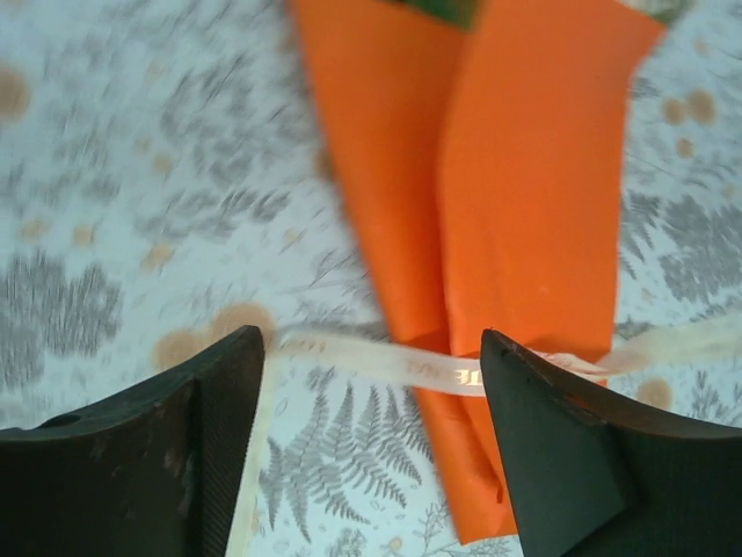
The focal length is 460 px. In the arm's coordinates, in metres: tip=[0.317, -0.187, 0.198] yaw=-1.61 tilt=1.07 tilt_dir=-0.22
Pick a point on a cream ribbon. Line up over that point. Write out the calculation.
Cream ribbon: at (712, 339)
Spot straight below the gripper: (293, 347)
Offset right in the picture: about 0.403 m
Offset up in the picture: about 0.010 m
Picture right, in the arm's axes = (cos(yaw), sin(yaw)) = (cos(-1.61), sin(-1.61)) = (-0.039, -0.999)
Picture up, in the arm's axes = (-sin(yaw), cos(yaw)) = (0.999, -0.039)
Move = offset right * picture right + offset up * picture up = 0.403 * (-0.039, -0.999) + 0.010 * (0.999, -0.039) = (-0.006, -0.403) m
Target = tip + move = (0.317, -0.187) + (-0.006, -0.403) = (0.311, -0.590) m
Distance to move = sqrt((-0.006)^2 + (-0.403)^2) = 0.403 m
Lined up to begin with (within 0.02 m)? 0.403 >= 0.02, so no
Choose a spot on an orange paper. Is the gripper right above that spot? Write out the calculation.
Orange paper: at (475, 144)
Spot straight below the gripper: (293, 347)
Offset right in the picture: about 0.100 m
Offset up in the picture: about 0.128 m
Picture right, in the arm's axes = (cos(yaw), sin(yaw)) = (cos(-1.61), sin(-1.61)) = (-0.039, -0.999)
Picture up, in the arm's axes = (-sin(yaw), cos(yaw)) = (0.999, -0.039)
Move = offset right * picture right + offset up * picture up = 0.100 * (-0.039, -0.999) + 0.128 * (0.999, -0.039) = (0.124, -0.105) m
Target = tip + move = (0.317, -0.187) + (0.124, -0.105) = (0.441, -0.292) m
Distance to move = sqrt(0.124^2 + (-0.105)^2) = 0.162 m
Lined up (within 0.02 m)? 0.162 >= 0.02, so no
